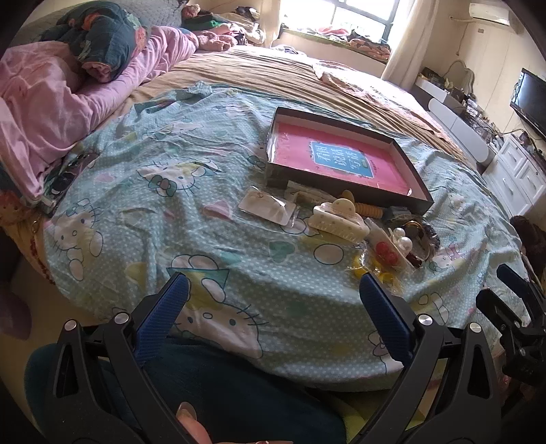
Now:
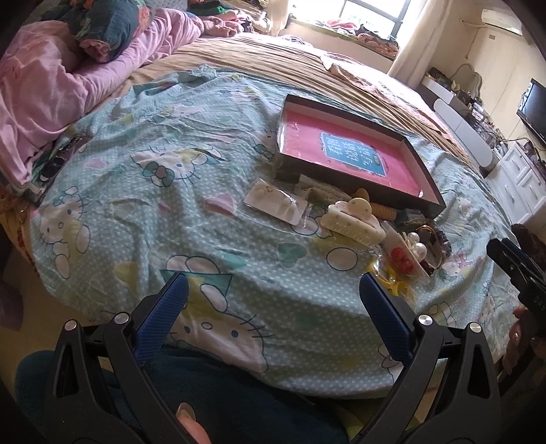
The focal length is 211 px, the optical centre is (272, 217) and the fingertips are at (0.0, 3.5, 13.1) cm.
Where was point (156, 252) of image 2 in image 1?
[162, 253]
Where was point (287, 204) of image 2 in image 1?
[277, 208]
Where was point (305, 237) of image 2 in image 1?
[293, 235]
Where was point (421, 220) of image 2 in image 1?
[408, 216]
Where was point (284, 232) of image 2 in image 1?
[274, 232]
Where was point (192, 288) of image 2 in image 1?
[194, 283]
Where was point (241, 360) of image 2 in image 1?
[238, 347]
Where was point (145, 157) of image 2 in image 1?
[150, 171]
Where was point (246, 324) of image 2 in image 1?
[242, 313]
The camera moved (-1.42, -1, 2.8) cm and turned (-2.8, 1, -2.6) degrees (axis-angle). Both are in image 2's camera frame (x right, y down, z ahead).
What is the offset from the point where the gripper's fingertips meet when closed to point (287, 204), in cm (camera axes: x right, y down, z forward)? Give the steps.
Same point in image 1: (277, 208)
Lens distortion: small
Corrected for the turn = (277, 208) rotated by (2.8, -1, 2.6) degrees = (274, 198)
Disparity in x = 274 - 287 = -13 px
Pixels from centre = 274 - 272 = 2 px
Depth = (focal length * move right - pixels from centre * move ahead) / disparity = (211 * (-1.42) - 2 * 2.8) / (-13) = (-299.62 - 5.6) / (-13) = -305.22 / (-13) = 23.5 cm
Right of the camera = (x - centre x) * depth / focal length = (287 - 272) * 23.5 / 211 = 1.7 cm
Down from the camera = (y - centre y) * depth / focal length = (204 - 217) * 23.5 / 211 = -1.4 cm
Offset = (right, down, depth) - fingertips = (1.7, -1.4, 23.5) - (0.0, 3.5, 13.1) = (1.7, -4.9, 10.4) cm
Between the fingers? no
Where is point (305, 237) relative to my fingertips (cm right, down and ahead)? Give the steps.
Same point in image 1: (293, 235)
Lens distortion: small
Corrected for the turn = (293, 235) rotated by (2.8, -1, 2.6) degrees = (289, 225)
Disparity in x = 289 - 305 = -16 px
Pixels from centre = 289 - 272 = 17 px
Depth = (focal length * move right - pixels from centre * move ahead) / disparity = (211 * (-1.42) - 17 * 2.8) / (-16) = (-299.62 - 47.6) / (-16) = -347.22 / (-16) = 21.7 cm
Right of the camera = (x - centre x) * depth / focal length = (305 - 272) * 21.7 / 211 = 3.4 cm
Down from the camera = (y - centre y) * depth / focal length = (237 - 217) * 21.7 / 211 = 2.1 cm
Offset = (right, down, depth) - fingertips = (3.4, 2.1, 21.7) - (0.0, 3.5, 13.1) = (3.4, -1.4, 8.6) cm
Between the fingers? no
